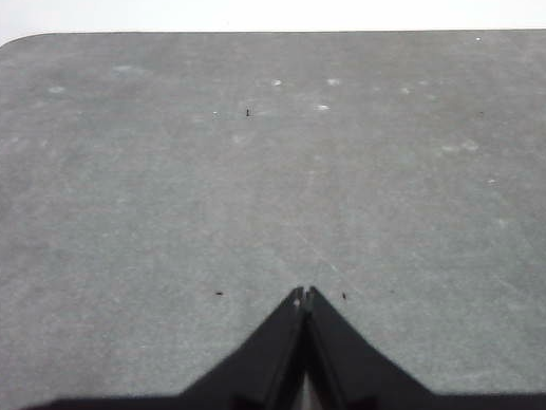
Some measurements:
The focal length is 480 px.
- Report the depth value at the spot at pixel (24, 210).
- 360 mm
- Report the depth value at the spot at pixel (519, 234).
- 315 mm
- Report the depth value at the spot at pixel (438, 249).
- 306 mm
